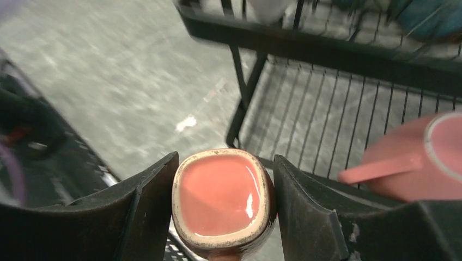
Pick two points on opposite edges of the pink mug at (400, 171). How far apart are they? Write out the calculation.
Physical size ≈ 7.1 cm
Edge pixels: (399, 126), (402, 200)
Apparent size = √((402 − 399)² + (200 − 126)²) = 74 px
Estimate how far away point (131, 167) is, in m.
0.345
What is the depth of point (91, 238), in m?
0.059
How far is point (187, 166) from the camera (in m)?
0.114
